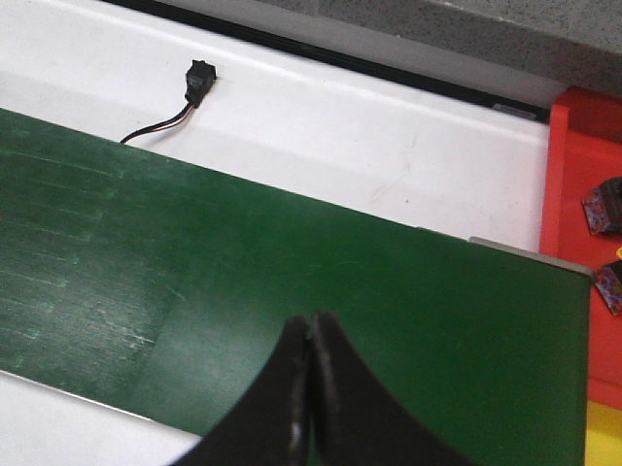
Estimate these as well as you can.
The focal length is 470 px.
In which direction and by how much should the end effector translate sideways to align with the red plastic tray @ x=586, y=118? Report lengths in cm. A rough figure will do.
23 cm right, roughly.
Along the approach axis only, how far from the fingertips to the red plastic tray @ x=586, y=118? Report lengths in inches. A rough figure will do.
Around 12 in forward.
